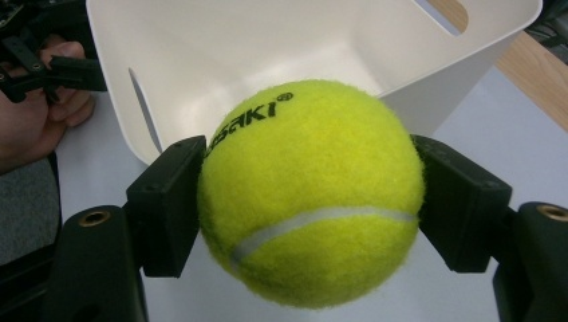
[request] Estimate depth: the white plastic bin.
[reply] 293 millimeters.
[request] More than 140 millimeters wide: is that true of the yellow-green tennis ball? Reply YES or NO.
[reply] NO.
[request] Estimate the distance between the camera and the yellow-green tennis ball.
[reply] 68 millimeters.
